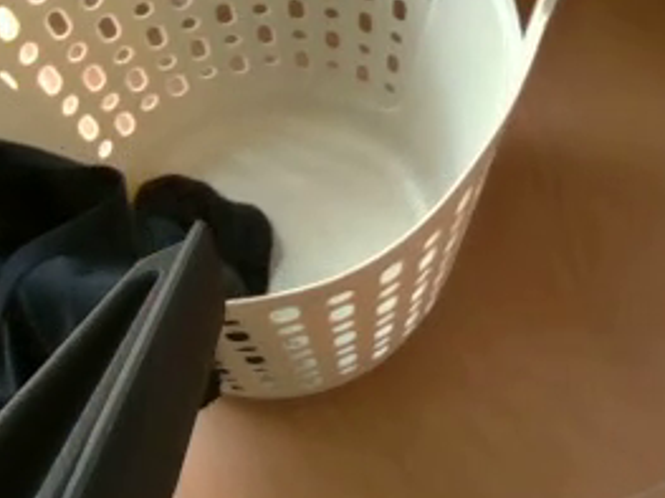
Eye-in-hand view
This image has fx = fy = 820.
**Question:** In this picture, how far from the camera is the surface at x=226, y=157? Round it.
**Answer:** Approx. 32 inches

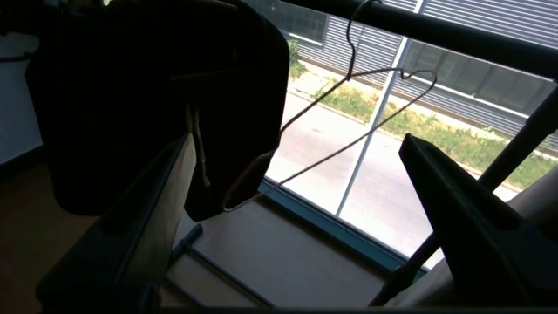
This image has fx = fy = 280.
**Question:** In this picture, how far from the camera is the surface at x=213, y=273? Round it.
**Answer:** Approx. 44 inches

